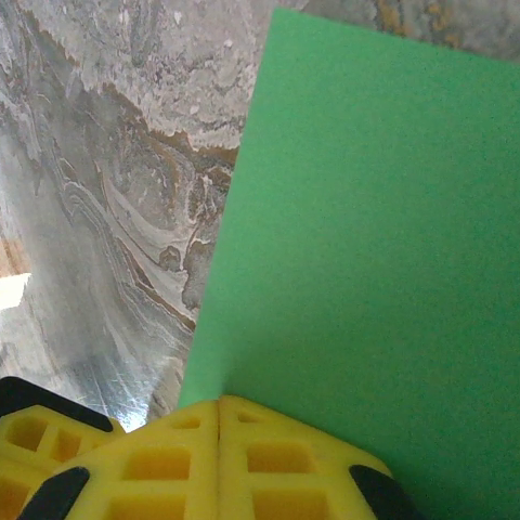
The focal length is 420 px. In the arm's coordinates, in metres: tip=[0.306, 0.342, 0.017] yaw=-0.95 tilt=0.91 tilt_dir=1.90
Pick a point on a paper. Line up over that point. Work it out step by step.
Paper: at (387, 217)
Spot straight below the gripper: (236, 412)
Gap right in the picture ≈ 0.034 m
Gap up in the picture ≈ 0.047 m
Picture right, in the arm's axes = (cos(yaw), sin(yaw)) = (cos(-0.95), sin(-0.95)) = (0.582, -0.813)
Picture up, in the arm's axes = (-sin(yaw), cos(yaw)) = (0.813, 0.582)
Move = gap right × picture right + gap up × picture up = 0.034 × (0.582, -0.813) + 0.047 × (0.813, 0.582) = (0.058, 0.000) m
New position = tip + move = (0.306, 0.342) + (0.058, 0.000) = (0.364, 0.342) m
Distance to move = √(0.058² + 0.000²) = 0.058 m
Lined up already (within 0.02 m)? 0.058 ≥ 0.02, so no
